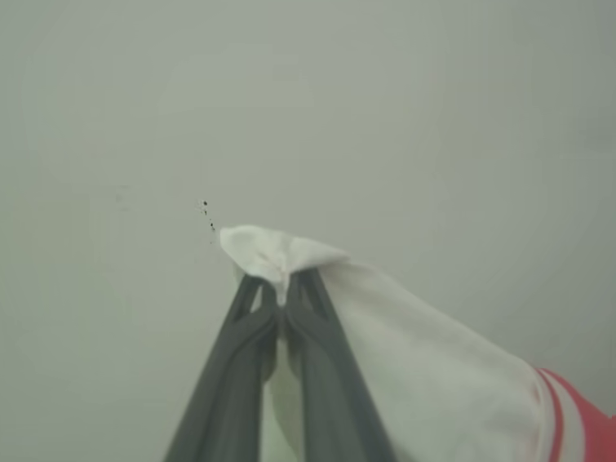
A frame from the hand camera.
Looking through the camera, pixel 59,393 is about 40.2 centimeters away.
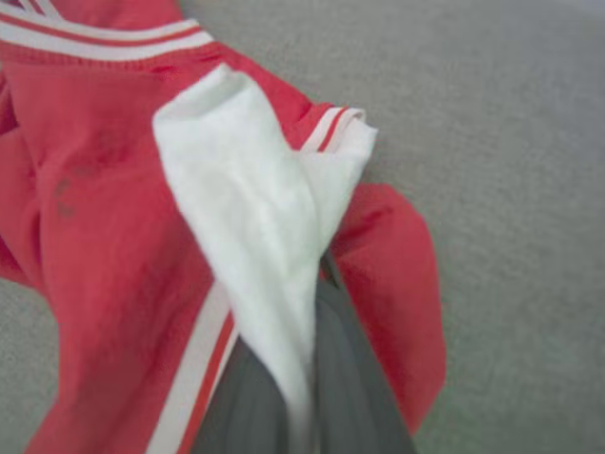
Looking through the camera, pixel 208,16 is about 19.5 centimeters away.
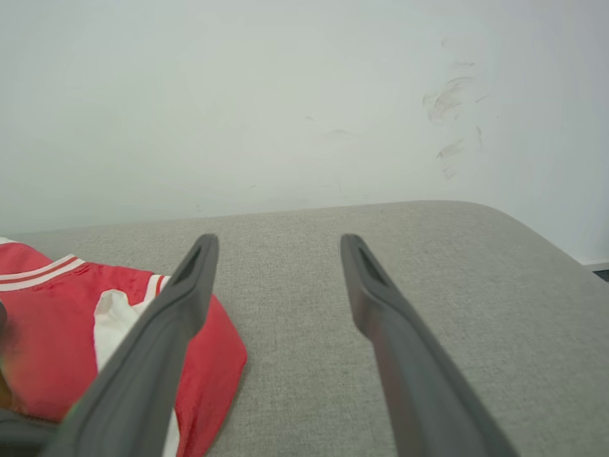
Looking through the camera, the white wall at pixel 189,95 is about 49.2 centimeters away.
